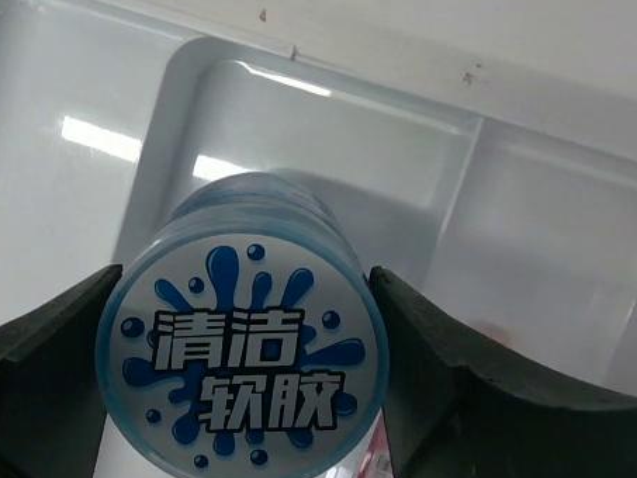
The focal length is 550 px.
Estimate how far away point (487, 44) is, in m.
0.201
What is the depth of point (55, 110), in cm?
22.4
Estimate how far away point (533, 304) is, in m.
0.202
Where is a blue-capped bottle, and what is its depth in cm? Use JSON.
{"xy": [242, 343], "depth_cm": 11.4}
